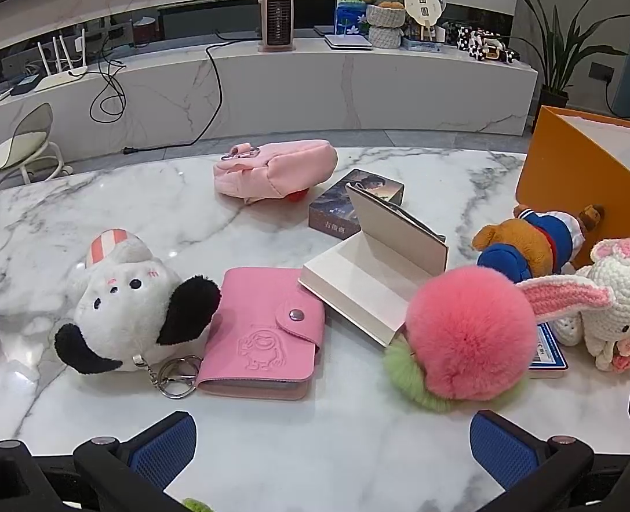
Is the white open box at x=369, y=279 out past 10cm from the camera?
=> Yes.
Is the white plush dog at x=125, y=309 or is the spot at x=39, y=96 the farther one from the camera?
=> I think the spot at x=39, y=96.
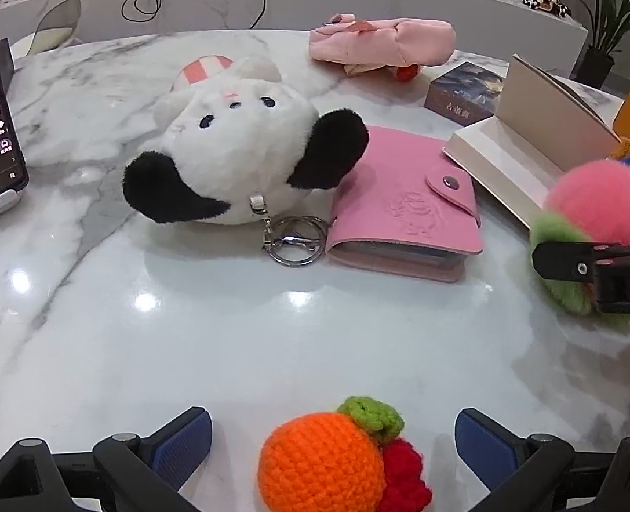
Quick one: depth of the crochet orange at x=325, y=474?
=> The camera is 10.9cm from the crochet orange at x=325, y=474.
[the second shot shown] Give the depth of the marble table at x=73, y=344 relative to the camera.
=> Somewhere near 17.1cm.
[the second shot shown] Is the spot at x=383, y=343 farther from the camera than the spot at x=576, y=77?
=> No.
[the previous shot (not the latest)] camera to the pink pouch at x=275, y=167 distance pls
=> Depth: 36.4cm.
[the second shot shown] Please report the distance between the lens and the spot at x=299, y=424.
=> It's roughly 12.3cm from the lens.
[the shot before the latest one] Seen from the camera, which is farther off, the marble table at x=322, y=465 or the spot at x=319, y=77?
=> The spot at x=319, y=77, by depth.
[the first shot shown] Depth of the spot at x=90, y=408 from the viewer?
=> It's roughly 25.3cm from the lens.
